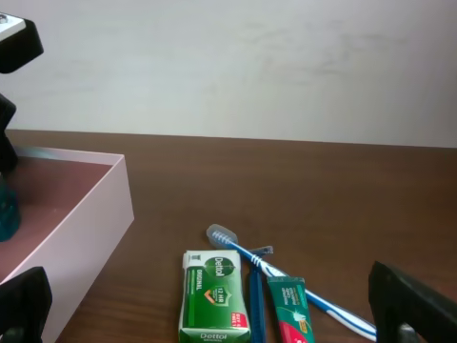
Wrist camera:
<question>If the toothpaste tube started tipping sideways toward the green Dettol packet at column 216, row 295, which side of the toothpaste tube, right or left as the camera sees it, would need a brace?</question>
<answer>left</answer>
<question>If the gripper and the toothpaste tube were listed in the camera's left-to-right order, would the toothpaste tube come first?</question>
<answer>no</answer>
